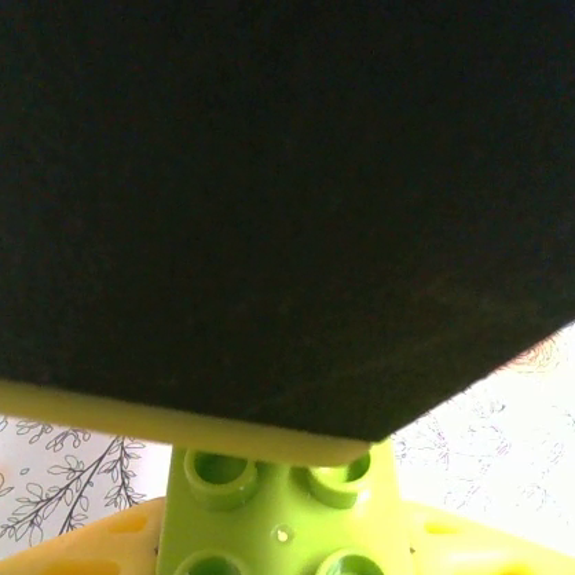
Does the lime-green brick at (275,550) lie closer than 1 centimetre to the tips of the claw? (yes/no) -> No.
